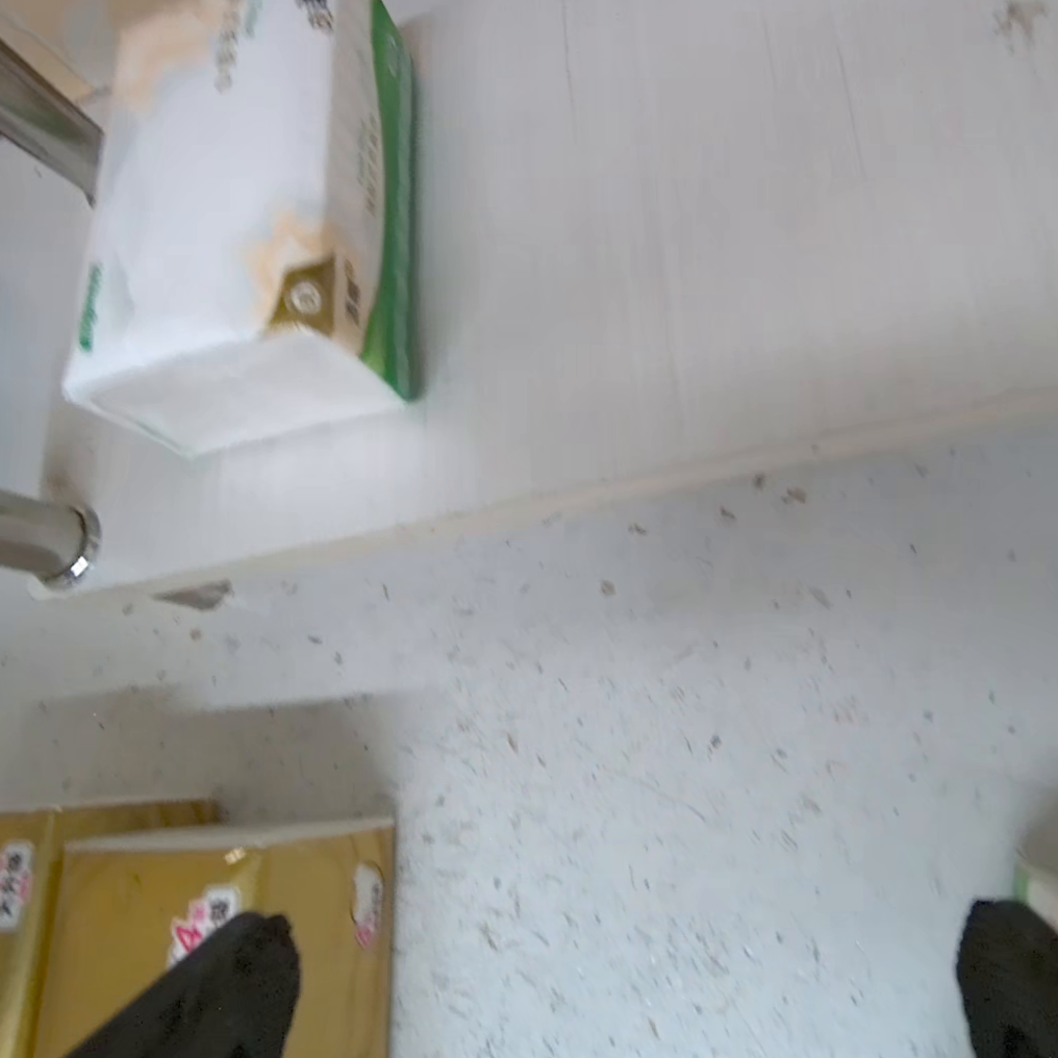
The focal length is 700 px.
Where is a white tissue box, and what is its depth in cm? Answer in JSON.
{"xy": [246, 276], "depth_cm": 19.6}
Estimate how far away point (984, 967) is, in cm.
8.9
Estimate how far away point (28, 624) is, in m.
0.357
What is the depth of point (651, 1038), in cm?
23.1
